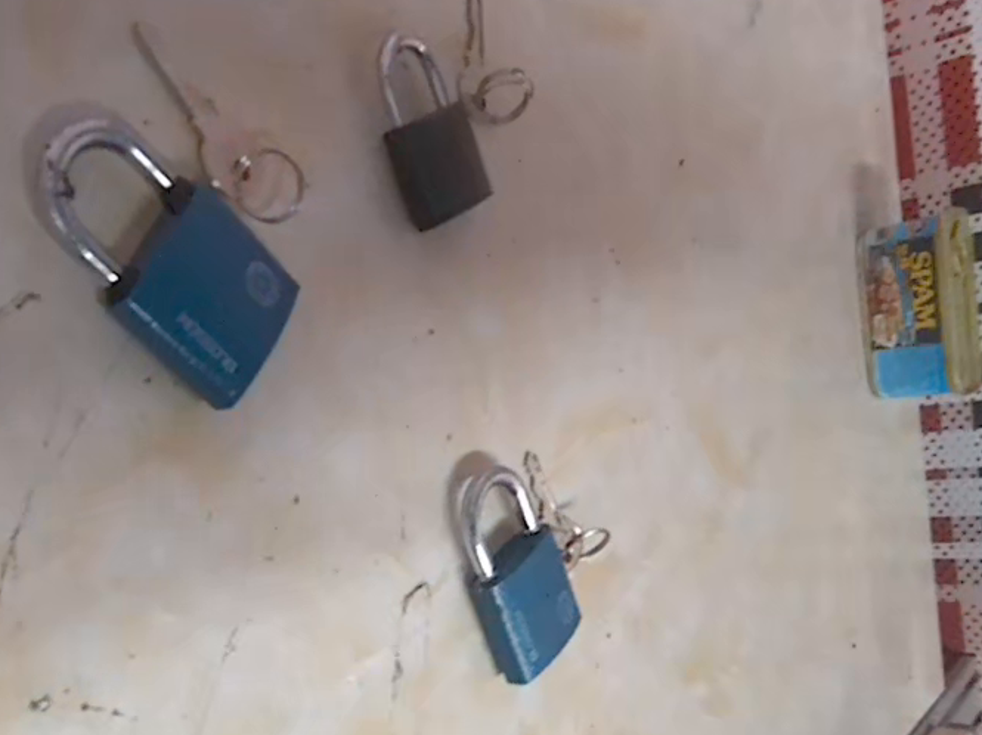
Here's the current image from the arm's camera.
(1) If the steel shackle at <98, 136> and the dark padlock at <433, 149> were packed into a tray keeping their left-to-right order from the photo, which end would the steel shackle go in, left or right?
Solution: Left.
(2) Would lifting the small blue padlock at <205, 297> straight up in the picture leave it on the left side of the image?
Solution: Yes.
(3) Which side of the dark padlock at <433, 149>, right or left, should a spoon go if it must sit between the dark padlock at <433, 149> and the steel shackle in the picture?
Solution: Left.
